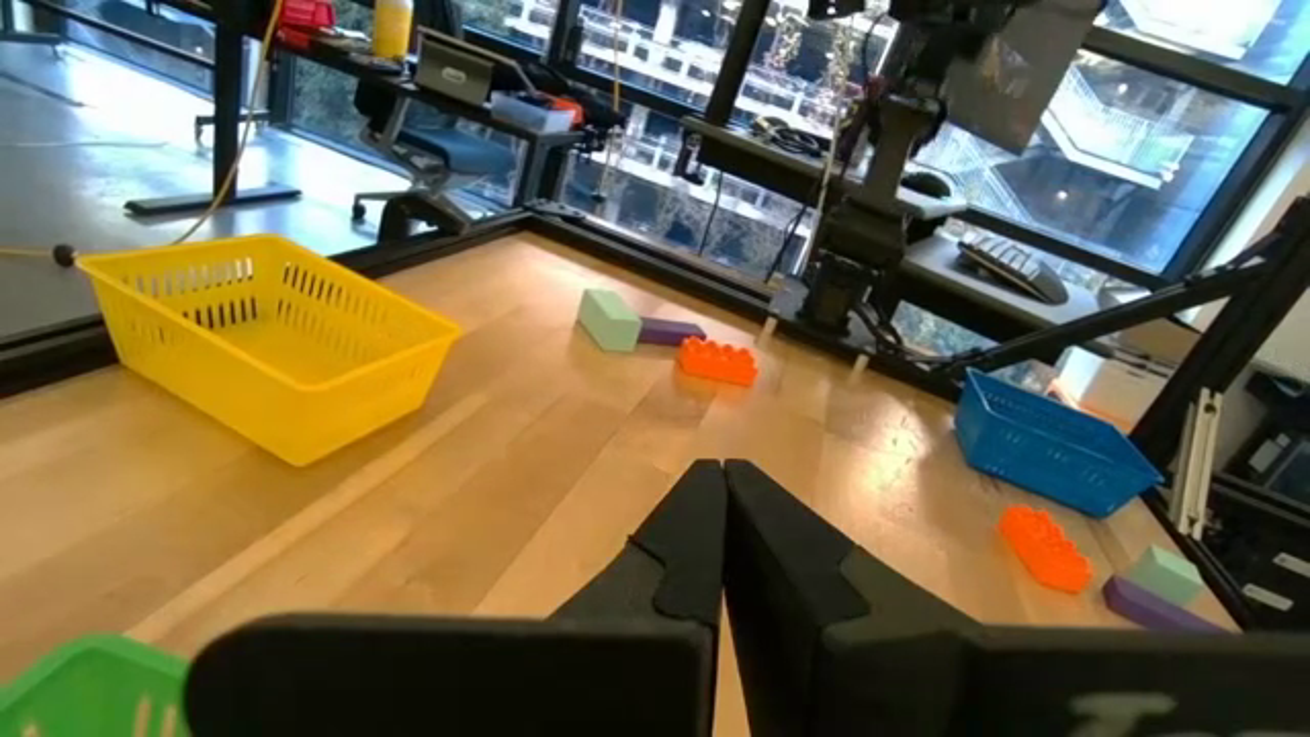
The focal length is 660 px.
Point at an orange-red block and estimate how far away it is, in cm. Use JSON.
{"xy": [1049, 553], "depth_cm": 47.3}
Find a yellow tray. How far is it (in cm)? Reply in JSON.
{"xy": [252, 326], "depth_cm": 42.0}
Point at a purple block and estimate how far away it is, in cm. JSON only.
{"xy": [1130, 600], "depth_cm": 46.4}
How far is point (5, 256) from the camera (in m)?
1.920
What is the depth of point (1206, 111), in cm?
307.2
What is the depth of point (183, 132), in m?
3.334
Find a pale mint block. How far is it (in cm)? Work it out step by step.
Location: (610, 324)
Edges: (583, 292), (634, 348)
Span in the image = √((634 - 583)² + (348 - 292)²) = 76 px
Physical span ≈ 6.9 cm
Distance from the camera = focal length · physical span / span in the image = 660 · 6.9 / 76 = 59.9 cm
